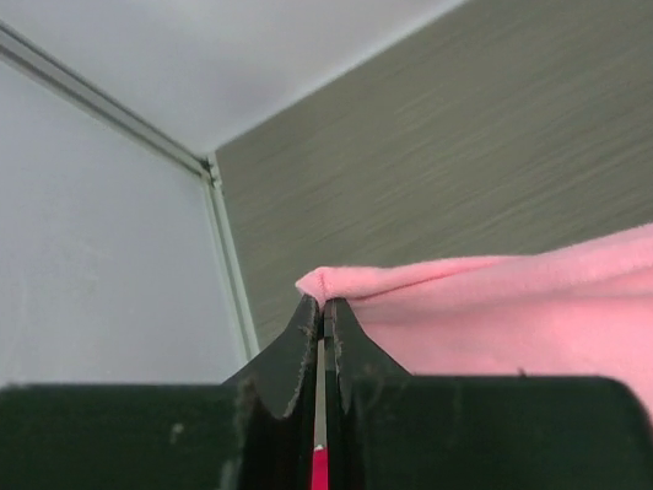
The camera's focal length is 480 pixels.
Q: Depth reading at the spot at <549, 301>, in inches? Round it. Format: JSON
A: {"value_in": 8}
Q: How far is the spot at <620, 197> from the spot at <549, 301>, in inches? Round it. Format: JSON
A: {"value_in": 17}
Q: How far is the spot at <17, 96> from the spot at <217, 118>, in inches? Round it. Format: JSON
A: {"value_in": 12}
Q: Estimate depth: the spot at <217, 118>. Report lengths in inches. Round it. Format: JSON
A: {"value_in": 31}
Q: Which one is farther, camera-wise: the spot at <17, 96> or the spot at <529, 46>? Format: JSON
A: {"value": "spot at <529, 46>"}
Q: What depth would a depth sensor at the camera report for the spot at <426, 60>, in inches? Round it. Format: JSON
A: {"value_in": 27}
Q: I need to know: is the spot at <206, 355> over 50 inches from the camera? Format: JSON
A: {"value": false}
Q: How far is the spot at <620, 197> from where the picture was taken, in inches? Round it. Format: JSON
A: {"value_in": 21}
